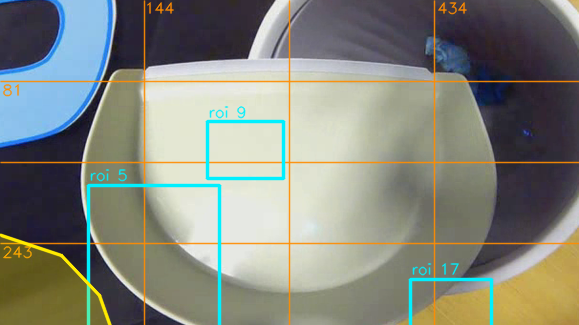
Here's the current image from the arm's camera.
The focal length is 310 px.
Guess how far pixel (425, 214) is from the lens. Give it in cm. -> 13 cm
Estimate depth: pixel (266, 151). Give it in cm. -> 13 cm
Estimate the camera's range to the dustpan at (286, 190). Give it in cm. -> 13 cm
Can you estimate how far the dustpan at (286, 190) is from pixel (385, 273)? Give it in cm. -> 6 cm
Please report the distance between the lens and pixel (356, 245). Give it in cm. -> 13 cm
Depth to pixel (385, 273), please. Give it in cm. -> 12 cm
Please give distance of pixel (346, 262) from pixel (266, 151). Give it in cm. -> 7 cm
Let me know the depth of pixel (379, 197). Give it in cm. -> 13 cm
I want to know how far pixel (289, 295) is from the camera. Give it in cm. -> 12 cm
